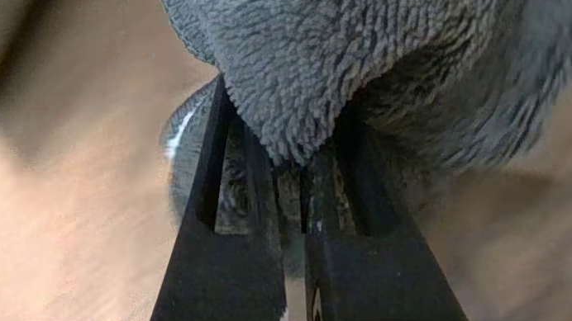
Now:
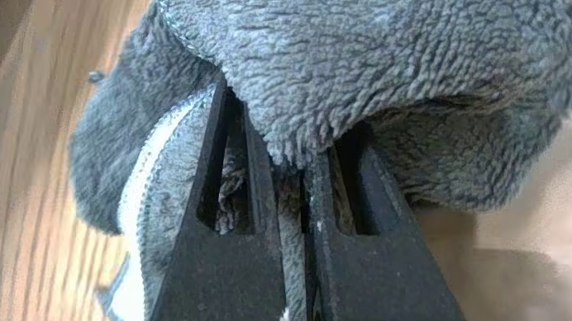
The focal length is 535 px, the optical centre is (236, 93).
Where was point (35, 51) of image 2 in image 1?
out of view
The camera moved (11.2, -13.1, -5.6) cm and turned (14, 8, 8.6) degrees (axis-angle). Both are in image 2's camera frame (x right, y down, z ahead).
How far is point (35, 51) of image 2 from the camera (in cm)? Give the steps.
Match in image 1: out of view, so can't triangulate
Depth ≈ 21.7 cm
